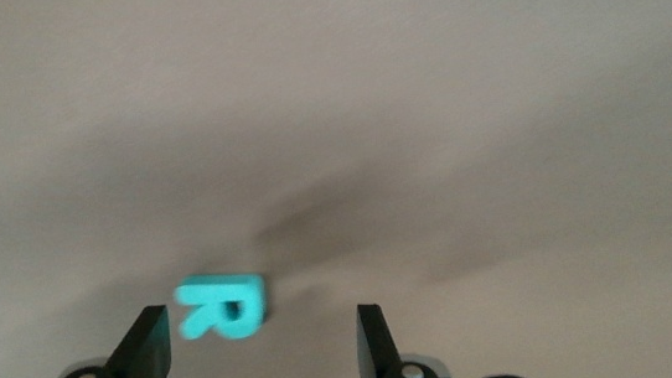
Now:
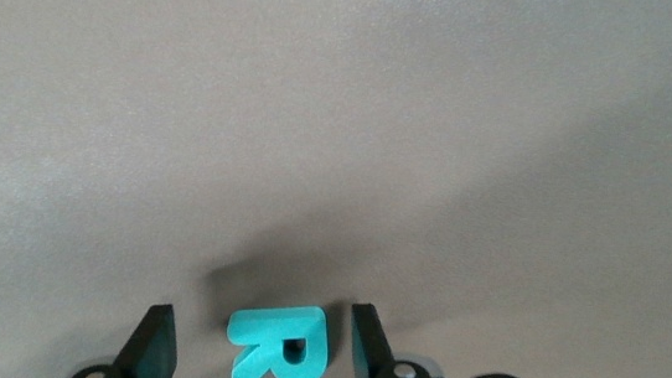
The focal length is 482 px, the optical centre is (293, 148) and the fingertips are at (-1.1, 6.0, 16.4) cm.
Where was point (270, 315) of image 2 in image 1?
[214, 281]
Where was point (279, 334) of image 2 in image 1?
[222, 296]
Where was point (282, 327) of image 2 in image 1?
[224, 291]
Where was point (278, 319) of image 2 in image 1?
[221, 284]
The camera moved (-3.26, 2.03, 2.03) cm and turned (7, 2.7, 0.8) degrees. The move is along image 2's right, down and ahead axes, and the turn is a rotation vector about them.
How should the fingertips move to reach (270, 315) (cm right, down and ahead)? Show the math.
In image 1: (214, 281)
Lens distortion: small
With the camera's turn undone = (214, 281) rotated by (-7, -2.7, -0.8) degrees = (189, 350)
Parallax in x = 189 - 270 = -81 px
Pixels from centre = 189 - 293 = -104 px
Depth = (focal length · move right - pixels from centre · move ahead) / parallax = (482 · (-3.26) - (-104) · 2.03) / (-81) = (-1571.32 - (-211.12)) / (-81) = -1360.2 / (-81) = 16.8 cm
Right of the camera = (x - centre x) · depth / focal length = (270 - 293) · 16.8 / 482 = -0.8 cm
Down from the camera = (y - centre y) · depth / focal length = (315 - 148) · 16.8 / 482 = 5.8 cm
From the fingertips = (right, down, depth) - fingertips = (-0.8, 5.8, 16.8) - (-1.1, 6.0, 16.4) = (0.3, -0.2, 0.4) cm
Between the fingers? yes
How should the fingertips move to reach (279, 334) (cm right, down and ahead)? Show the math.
In image 1: (222, 296)
Lens distortion: small
With the camera's turn undone = (222, 296) rotated by (-7, -2.7, -0.8) degrees = (197, 366)
Parallax in x = 197 - 279 = -82 px
Pixels from centre = 197 - 293 = -96 px
Depth = (focal length · move right - pixels from centre · move ahead) / parallax = (482 · (-3.26) - (-96) · 2.03) / (-82) = (-1571.32 - (-194.88)) / (-82) = -1376.44 / (-82) = 16.8 cm
Right of the camera = (x - centre x) · depth / focal length = (279 - 293) · 16.8 / 482 = -0.5 cm
Down from the camera = (y - centre y) · depth / focal length = (334 - 148) · 16.8 / 482 = 6.5 cm
From the fingertips = (right, down, depth) - fingertips = (-0.5, 6.5, 16.8) - (-1.1, 6.0, 16.4) = (0.6, 0.5, 0.4) cm
Between the fingers? yes
